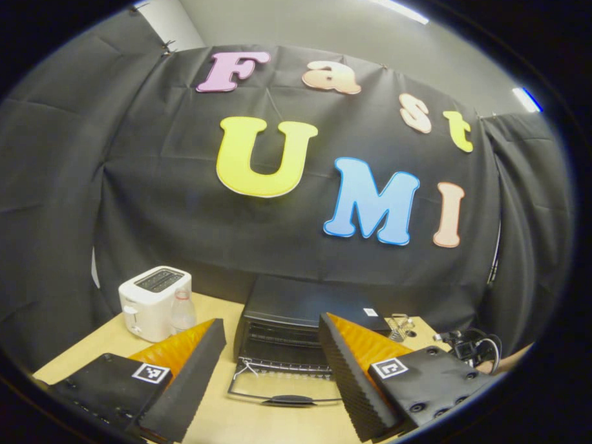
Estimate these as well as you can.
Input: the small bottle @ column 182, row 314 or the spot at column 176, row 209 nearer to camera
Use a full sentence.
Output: Looking at the small bottle @ column 182, row 314 and the spot at column 176, row 209, what sits nearer the lens is the small bottle @ column 182, row 314.
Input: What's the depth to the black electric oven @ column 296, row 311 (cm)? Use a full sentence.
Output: From the lens, the black electric oven @ column 296, row 311 is about 42.6 cm away.
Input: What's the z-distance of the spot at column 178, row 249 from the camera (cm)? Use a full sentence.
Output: Looking through the camera, the spot at column 178, row 249 is about 69.0 cm away.
